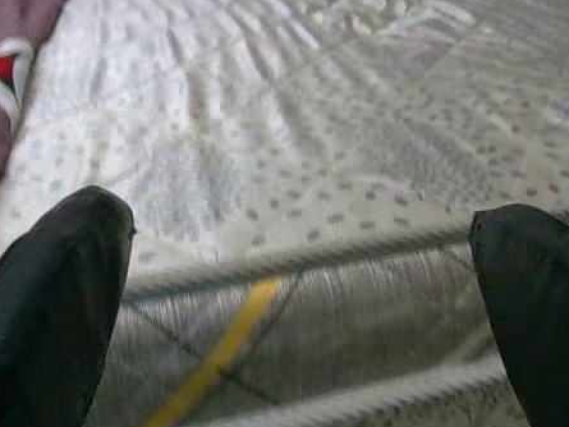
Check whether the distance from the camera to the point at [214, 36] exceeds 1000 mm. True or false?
false
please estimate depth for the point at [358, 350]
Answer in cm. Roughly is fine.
about 25 cm
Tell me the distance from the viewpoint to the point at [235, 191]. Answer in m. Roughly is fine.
about 0.30 m
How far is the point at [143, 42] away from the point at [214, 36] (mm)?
about 74 mm
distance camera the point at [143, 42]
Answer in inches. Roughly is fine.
about 21 in
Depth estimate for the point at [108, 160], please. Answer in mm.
about 322 mm
